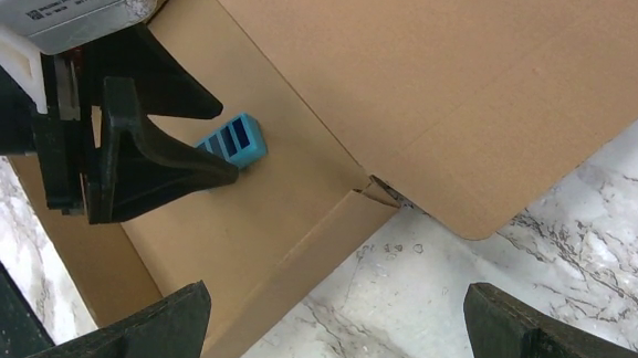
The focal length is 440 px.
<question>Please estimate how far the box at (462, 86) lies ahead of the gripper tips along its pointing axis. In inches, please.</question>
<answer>4.2 inches</answer>
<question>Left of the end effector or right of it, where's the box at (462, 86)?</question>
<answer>right</answer>
